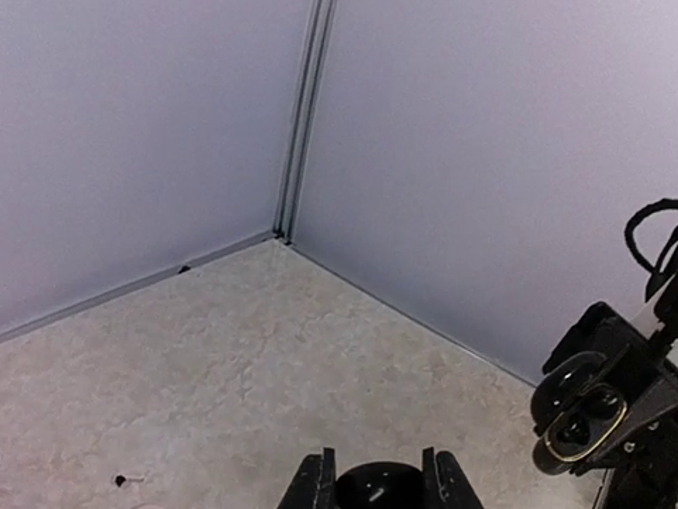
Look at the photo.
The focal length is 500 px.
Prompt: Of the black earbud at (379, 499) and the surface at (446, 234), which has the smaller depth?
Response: the black earbud at (379, 499)

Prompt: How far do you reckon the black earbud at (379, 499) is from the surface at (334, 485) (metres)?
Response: roughly 0.010 metres

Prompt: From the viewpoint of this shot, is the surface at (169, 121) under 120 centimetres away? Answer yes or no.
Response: yes

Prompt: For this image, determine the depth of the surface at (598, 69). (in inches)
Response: roughly 23.0 inches

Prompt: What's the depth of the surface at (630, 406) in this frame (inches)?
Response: roughly 8.7 inches

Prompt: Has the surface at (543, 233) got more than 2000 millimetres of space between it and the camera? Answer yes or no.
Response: no

